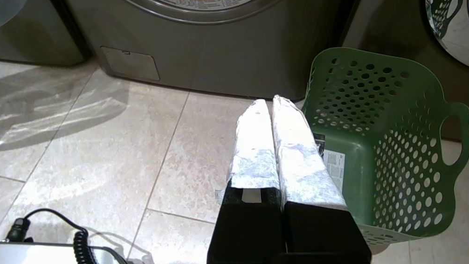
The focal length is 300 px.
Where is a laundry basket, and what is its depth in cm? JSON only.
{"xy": [389, 138], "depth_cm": 80.0}
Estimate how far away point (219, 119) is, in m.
0.936
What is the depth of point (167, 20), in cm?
73.8
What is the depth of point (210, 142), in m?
0.892
